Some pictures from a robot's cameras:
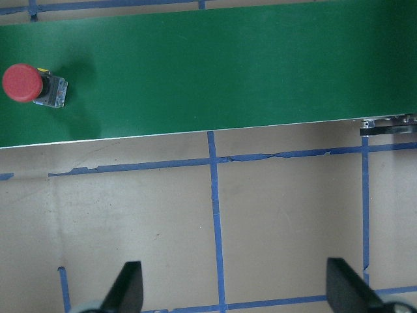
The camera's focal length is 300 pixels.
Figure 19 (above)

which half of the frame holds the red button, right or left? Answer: left
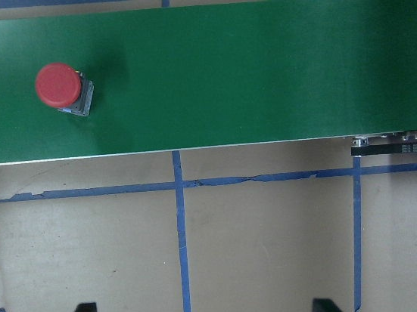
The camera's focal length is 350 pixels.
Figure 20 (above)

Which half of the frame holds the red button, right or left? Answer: left
